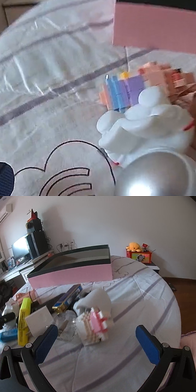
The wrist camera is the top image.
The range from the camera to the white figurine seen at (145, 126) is 9.8 cm.
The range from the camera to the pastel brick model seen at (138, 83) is 12.4 cm.
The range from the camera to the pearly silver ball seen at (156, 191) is 8.6 cm.
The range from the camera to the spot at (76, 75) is 17.7 cm.
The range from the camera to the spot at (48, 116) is 14.9 cm.
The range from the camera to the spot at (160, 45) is 20.7 cm.
